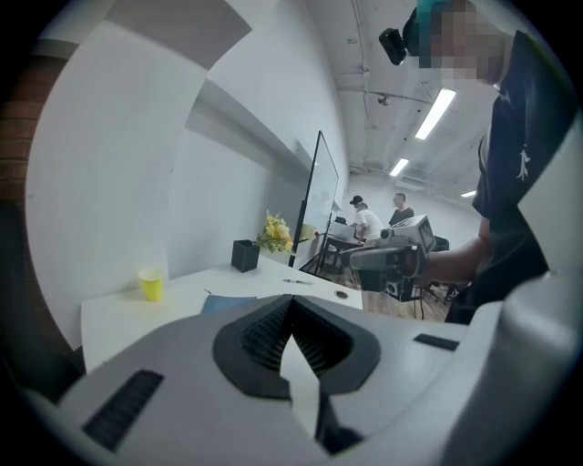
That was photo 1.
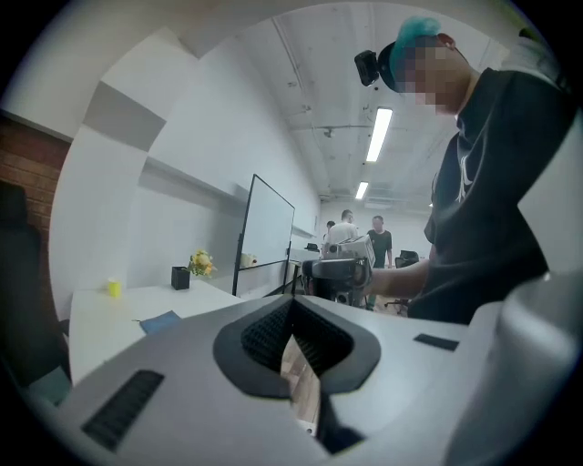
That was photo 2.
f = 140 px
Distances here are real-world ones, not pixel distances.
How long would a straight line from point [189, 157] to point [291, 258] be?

239.9 cm

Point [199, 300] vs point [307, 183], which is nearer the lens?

point [199, 300]

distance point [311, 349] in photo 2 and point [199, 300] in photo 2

77.7 cm

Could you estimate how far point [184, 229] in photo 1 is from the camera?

53.8 cm

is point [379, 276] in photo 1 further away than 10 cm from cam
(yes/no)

yes

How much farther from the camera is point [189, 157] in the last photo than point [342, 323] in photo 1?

68.7 cm

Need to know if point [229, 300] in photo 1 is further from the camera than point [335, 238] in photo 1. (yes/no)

no

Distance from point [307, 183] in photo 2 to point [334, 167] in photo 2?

96.4 cm

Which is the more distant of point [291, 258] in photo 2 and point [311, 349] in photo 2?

point [291, 258] in photo 2

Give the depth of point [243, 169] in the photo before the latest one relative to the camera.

77.3 cm

